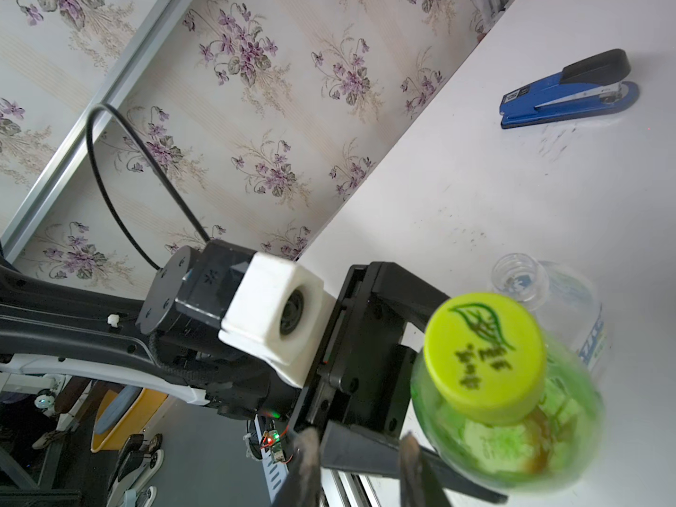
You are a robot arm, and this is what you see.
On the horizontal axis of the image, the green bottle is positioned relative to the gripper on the right.
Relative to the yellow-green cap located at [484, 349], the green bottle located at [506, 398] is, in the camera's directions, 3 millimeters to the right, 9 millimeters down and 6 millimeters back.
